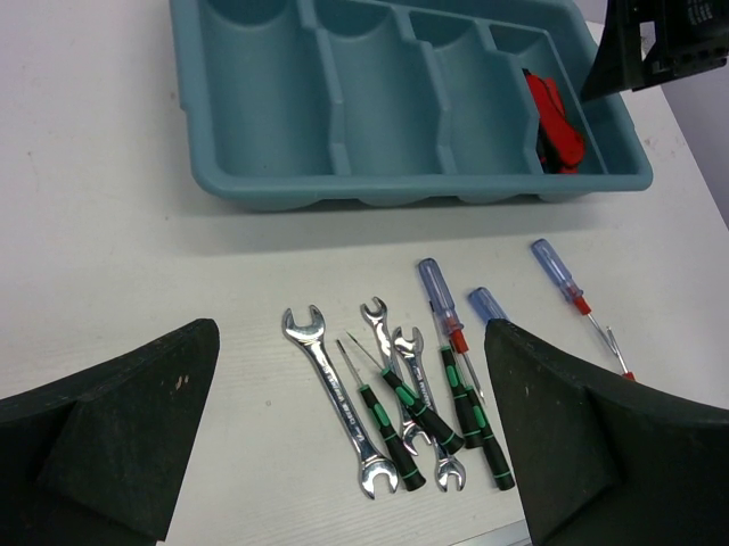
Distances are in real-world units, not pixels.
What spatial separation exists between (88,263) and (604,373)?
388 mm

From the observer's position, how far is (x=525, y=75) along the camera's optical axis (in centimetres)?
57.9

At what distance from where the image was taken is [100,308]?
35.3cm

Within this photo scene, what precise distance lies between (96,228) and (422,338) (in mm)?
308

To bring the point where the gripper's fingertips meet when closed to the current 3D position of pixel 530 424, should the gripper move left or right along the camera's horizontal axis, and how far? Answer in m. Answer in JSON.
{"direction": "right", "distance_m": 0.046}

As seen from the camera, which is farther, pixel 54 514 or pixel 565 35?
pixel 565 35

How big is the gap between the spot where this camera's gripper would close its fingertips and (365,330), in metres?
0.277

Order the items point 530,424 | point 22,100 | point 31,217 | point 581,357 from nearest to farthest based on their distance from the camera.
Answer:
point 530,424
point 31,217
point 22,100
point 581,357

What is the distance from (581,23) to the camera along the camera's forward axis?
58.2 centimetres

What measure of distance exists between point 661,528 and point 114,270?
396 mm

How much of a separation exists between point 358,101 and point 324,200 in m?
0.134

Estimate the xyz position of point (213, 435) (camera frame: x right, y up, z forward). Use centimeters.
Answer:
(-12.2, -12.4, 35.0)

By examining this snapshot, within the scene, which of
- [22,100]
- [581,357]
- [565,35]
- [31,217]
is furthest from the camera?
[565,35]

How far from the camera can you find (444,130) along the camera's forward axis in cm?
46.6

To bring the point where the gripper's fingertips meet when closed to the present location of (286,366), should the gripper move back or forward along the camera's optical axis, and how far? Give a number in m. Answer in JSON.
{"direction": "forward", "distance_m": 0.238}

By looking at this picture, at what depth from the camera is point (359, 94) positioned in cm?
50.8

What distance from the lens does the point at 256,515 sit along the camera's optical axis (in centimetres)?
34.1

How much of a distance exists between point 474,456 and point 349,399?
13.5 centimetres

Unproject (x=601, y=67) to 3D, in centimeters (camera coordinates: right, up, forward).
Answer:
(22.7, 20.5, 42.6)

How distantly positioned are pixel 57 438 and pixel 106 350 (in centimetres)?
31.3

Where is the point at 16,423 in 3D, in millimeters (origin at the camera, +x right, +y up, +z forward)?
(-52, -21, 65)

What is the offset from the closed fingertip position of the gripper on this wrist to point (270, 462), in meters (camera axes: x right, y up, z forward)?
(-0.073, -0.132, 0.208)

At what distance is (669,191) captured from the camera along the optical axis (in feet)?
2.206

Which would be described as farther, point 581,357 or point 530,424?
point 581,357

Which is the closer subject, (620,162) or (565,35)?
(620,162)

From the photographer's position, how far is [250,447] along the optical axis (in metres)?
0.356

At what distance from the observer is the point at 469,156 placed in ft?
1.737
